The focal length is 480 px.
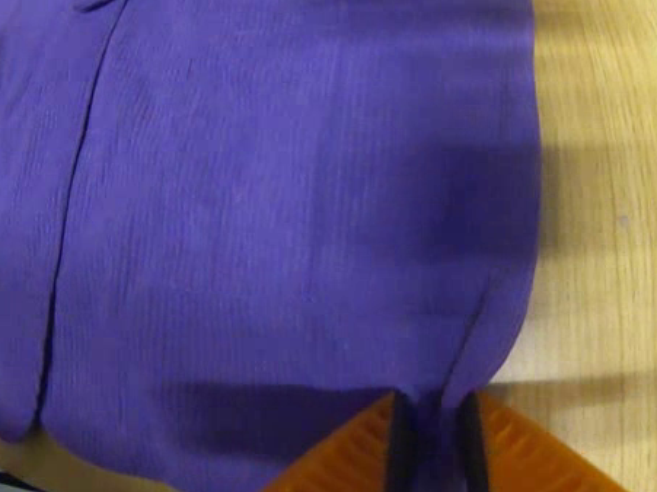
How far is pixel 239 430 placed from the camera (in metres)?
0.142

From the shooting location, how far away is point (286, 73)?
0.159 metres

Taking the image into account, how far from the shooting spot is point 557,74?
0.144 metres

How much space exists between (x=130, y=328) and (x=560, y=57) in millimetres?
192

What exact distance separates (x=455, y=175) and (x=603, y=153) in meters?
0.054

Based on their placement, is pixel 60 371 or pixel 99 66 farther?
pixel 99 66

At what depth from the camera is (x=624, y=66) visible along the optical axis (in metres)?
0.139

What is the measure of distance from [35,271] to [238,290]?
0.316 feet

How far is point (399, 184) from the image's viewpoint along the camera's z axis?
0.144 meters

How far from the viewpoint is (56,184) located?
0.174 meters

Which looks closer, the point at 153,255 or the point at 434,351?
the point at 434,351

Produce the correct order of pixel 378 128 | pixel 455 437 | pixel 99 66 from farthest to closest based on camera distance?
1. pixel 99 66
2. pixel 378 128
3. pixel 455 437

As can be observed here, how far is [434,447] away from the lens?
0.423 ft

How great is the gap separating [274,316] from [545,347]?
0.085m

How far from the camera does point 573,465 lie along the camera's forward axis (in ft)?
0.293

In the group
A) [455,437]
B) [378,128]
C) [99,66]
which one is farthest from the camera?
[99,66]

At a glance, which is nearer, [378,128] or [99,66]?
[378,128]

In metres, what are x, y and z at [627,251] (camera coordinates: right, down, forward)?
(0.095, 0.003, 0.129)

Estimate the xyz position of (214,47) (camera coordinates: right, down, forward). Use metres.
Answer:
(-0.049, -0.088, 0.169)

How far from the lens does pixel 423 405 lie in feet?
0.437

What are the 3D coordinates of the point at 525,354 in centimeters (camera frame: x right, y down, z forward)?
(5.9, 3.9, 13.2)

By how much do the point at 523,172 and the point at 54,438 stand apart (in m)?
0.220

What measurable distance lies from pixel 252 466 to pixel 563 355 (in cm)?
10.8
